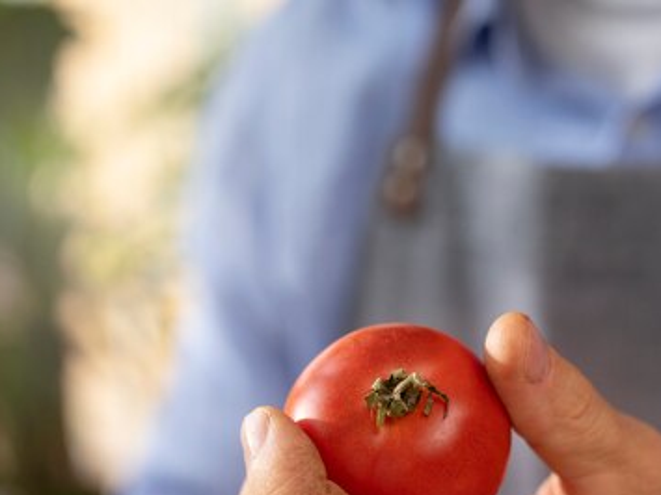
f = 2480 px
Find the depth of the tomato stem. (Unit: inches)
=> About 26.9 inches.
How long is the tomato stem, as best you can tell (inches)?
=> About 0.9 inches.
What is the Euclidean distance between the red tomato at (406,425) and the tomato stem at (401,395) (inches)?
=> About 0.3 inches.
